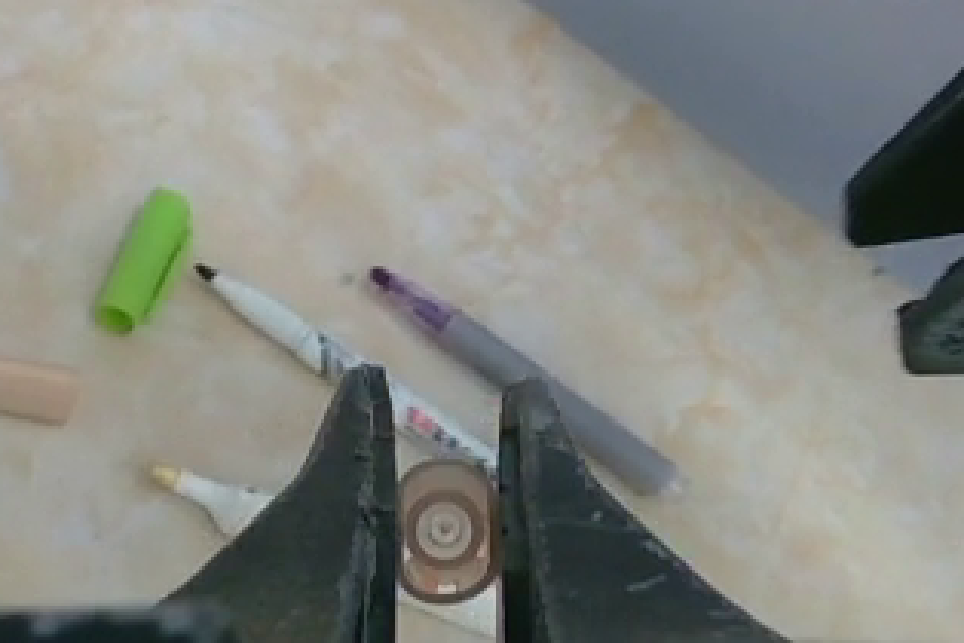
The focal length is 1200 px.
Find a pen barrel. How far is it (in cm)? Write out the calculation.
Position in the image: (469, 341)
Edge pixels: (450, 326), (672, 489)
Apparent size = √((672 − 450)² + (489 − 326)²) = 275 px
True size ≈ 7.6 cm
Distance = focal length × true size / apparent size = 1200 × 7.6 / 275 = 33.2 cm
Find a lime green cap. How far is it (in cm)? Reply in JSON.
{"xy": [154, 249], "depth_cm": 30.4}
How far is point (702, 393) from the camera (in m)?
0.372
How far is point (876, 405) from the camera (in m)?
0.406
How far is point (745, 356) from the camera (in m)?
0.392
